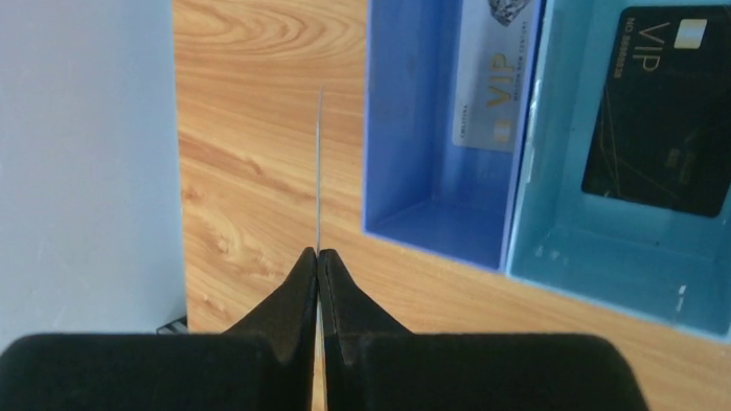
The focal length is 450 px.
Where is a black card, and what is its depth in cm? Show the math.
Position in the image: (672, 109)
Opposite edges: (658, 207), (699, 5)
Size in the image = sqrt((699 - 658)^2 + (207 - 5)^2) = 206 px
Physical size: about 8.6 cm
Depth = focal length * physical size / size in the image = 450 * 8.6 / 206 = 18.8 cm
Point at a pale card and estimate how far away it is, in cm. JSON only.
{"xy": [493, 62], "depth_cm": 23.9}
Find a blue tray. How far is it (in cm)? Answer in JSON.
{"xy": [411, 140], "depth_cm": 24.9}
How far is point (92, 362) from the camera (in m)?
0.033
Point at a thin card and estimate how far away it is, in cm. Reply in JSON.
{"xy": [319, 157], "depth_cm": 33.7}
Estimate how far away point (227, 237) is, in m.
0.437
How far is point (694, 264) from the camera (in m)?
0.196
